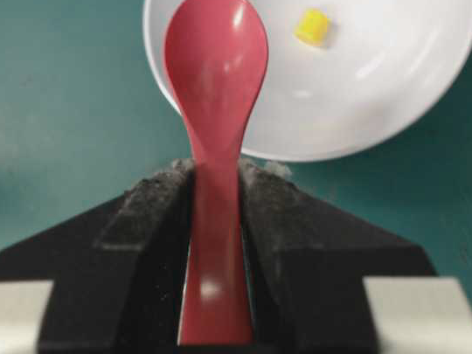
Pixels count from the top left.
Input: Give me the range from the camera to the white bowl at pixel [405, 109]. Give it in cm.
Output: 24.9 cm
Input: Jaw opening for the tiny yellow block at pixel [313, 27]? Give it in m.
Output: 0.016 m
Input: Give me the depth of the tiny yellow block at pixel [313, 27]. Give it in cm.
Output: 29.9 cm
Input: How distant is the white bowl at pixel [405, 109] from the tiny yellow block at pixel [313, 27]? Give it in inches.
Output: 3.0 in
